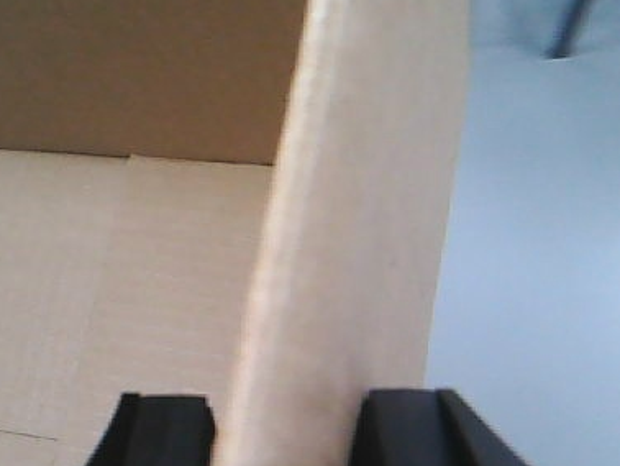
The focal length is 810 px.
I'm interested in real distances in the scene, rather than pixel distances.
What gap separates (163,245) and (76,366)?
6.3cm

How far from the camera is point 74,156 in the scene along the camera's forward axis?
0.38 m

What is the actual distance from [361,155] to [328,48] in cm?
1.7

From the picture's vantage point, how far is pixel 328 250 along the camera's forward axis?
10.7cm

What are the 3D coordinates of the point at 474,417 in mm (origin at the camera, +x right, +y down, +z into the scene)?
(21, 23, 105)

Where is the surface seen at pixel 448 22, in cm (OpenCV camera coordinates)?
(3.3, -5.0, 19.5)

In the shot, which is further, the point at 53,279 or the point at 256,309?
the point at 53,279

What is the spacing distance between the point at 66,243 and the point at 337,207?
0.28 meters

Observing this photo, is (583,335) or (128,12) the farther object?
(583,335)

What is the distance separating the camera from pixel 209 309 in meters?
0.34

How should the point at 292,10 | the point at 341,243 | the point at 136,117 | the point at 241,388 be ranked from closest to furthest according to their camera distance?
the point at 241,388 < the point at 341,243 < the point at 292,10 < the point at 136,117

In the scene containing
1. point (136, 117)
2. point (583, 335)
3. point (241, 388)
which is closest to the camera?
point (241, 388)

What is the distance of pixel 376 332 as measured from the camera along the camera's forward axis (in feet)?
0.44

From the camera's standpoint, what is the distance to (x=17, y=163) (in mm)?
387

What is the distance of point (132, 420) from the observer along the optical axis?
0.10 meters

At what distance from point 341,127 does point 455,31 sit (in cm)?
11.0

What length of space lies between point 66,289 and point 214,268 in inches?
2.75

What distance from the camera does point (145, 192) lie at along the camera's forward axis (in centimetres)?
36.5

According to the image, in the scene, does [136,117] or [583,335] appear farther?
[583,335]

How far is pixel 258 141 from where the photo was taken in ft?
1.09

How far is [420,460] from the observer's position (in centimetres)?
9.7

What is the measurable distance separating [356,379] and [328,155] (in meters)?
0.03

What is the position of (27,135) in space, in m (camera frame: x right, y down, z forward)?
(-0.128, -0.044, 0.365)
